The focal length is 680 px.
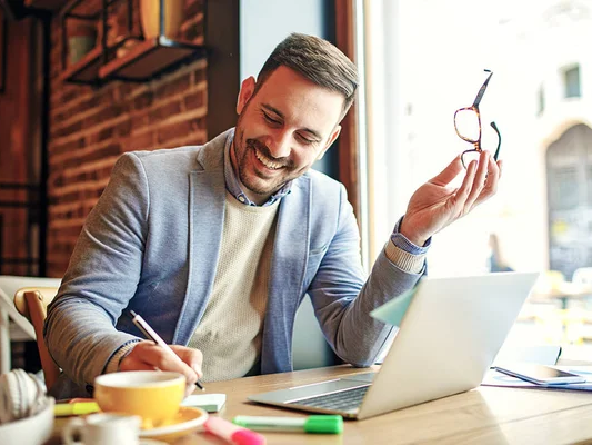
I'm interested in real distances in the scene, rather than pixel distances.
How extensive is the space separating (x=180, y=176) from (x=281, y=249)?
0.91ft

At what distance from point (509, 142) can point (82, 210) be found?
2.30 meters

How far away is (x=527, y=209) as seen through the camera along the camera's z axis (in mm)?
1759

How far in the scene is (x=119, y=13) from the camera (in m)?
3.09

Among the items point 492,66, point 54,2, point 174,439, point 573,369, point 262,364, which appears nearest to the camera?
point 174,439

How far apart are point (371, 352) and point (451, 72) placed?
0.95 m

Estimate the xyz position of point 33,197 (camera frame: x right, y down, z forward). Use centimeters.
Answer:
(-154, -15, 403)

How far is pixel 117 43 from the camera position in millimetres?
2678

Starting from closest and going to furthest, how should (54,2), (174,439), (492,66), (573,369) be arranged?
(174,439) < (573,369) < (492,66) < (54,2)

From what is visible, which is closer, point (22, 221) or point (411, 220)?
point (411, 220)

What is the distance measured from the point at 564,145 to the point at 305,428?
3.73ft

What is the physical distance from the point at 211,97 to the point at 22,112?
2478mm

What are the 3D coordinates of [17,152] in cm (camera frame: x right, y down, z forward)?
(-168, -42, 413)

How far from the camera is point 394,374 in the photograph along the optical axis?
3.00 feet

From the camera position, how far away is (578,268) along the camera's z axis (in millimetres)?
1635

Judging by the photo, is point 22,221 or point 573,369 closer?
point 573,369

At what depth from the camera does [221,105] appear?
81.5 inches

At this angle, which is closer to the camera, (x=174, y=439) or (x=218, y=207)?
(x=174, y=439)

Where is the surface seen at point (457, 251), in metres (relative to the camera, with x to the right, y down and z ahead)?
(0.47, 0.09, 1.97)

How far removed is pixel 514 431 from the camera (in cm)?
87

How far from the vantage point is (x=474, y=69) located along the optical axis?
191 cm

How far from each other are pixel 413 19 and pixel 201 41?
0.73 meters

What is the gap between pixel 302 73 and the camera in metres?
1.37
